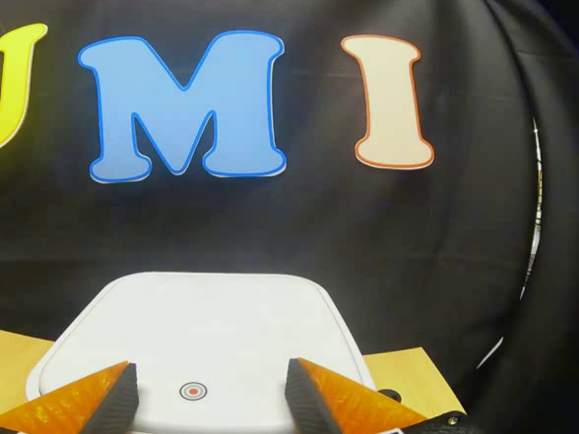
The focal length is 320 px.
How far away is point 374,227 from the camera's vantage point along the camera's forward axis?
0.587 meters

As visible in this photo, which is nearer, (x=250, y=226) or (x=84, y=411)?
(x=84, y=411)

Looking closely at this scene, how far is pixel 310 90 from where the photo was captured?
51.2 centimetres

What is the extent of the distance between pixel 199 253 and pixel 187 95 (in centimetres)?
30.9

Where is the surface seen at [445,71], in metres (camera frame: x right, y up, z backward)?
(0.360, 0.354, -0.553)

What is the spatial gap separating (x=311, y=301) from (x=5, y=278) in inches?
23.93

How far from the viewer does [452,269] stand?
630 millimetres

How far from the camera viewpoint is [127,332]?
180 millimetres

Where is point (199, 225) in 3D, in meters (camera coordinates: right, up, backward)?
(-0.152, -0.017, -0.518)

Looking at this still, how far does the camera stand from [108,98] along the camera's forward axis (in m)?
0.431

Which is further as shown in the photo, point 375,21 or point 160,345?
point 375,21

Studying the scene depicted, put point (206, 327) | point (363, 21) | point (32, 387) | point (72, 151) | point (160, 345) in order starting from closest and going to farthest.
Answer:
1. point (32, 387)
2. point (160, 345)
3. point (206, 327)
4. point (72, 151)
5. point (363, 21)

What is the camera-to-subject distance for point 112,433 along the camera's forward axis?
77 millimetres

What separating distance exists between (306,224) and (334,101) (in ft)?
0.837

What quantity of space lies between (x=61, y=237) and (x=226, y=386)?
0.494 m

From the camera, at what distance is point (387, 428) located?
8.1 centimetres

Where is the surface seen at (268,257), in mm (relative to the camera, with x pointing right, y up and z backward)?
(-37, -82, -558)

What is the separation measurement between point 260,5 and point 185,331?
59.7 centimetres

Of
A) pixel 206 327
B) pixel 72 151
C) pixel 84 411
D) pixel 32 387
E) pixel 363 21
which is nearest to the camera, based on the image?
pixel 84 411

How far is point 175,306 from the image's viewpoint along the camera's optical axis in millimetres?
227

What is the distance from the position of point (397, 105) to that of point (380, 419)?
1.932ft

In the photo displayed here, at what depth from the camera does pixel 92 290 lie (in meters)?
0.491
